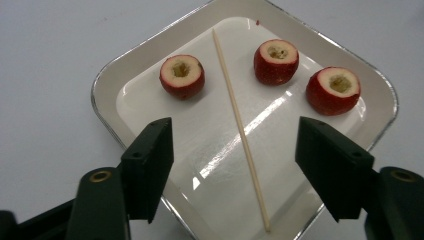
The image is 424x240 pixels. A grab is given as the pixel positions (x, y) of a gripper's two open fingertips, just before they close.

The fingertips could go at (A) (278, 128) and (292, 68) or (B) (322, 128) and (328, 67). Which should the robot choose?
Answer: B

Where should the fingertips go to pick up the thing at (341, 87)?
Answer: [[312, 70], [344, 128]]

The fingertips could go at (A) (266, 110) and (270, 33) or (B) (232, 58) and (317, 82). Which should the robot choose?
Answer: A

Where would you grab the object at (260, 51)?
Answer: [[266, 32], [283, 114]]

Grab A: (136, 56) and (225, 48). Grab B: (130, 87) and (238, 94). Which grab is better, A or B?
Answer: B

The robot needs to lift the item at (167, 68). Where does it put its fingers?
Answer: [[148, 93], [219, 76]]

